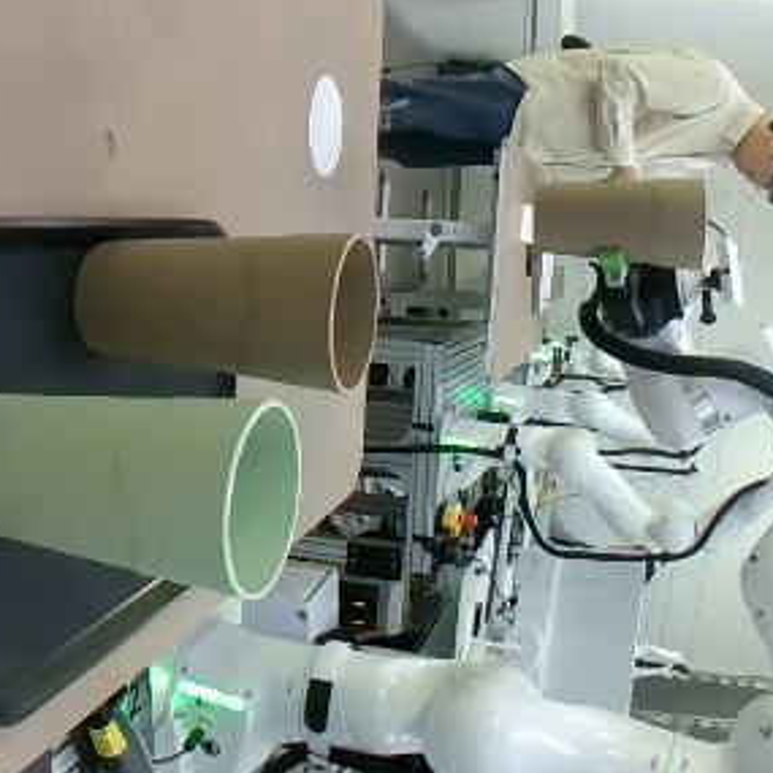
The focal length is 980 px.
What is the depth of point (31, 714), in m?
0.505
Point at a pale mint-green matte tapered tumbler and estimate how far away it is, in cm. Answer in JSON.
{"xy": [177, 489], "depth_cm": 37.9}
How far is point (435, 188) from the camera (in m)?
4.138
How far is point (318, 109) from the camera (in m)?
0.880
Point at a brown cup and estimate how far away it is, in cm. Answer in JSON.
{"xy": [267, 307], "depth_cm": 47.9}
